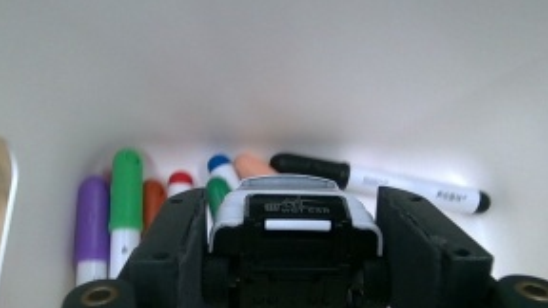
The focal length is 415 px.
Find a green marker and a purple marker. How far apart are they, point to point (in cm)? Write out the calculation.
Green marker: at (126, 189), depth ≈ 21.4 cm
Purple marker: at (92, 221), depth ≈ 20.5 cm
Gap in the image plane ≈ 2.1 cm
Depth gap = 21.4 - 20.5 = 0.9 cm
Total distance = √(gap in the image plane² + depth gap²) = √(2.1² + 0.9²) = 2.3 cm
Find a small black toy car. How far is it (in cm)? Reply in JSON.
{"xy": [288, 286], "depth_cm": 9.0}
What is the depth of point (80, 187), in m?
0.214
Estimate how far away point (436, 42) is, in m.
0.172
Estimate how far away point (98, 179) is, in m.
0.216
